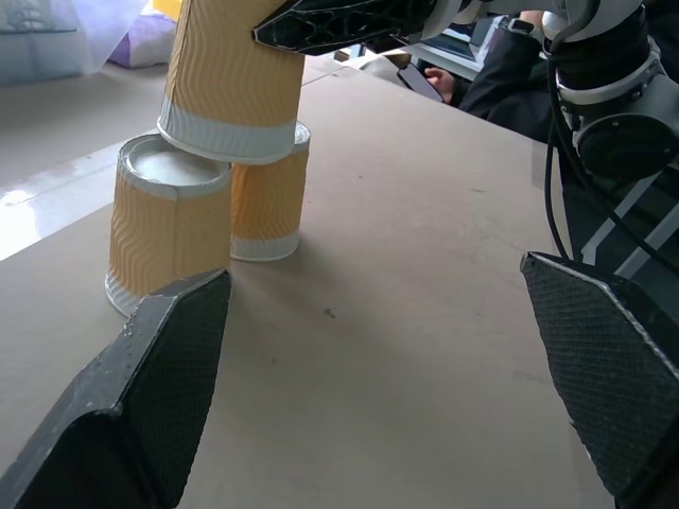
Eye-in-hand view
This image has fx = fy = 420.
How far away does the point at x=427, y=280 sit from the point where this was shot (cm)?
The depth is 31.7 cm.
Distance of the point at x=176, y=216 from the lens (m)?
Somewhere near 0.197 m.
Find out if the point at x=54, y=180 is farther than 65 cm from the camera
No.
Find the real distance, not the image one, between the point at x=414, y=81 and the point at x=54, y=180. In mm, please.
About 971 mm.
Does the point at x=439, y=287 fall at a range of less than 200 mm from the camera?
No.
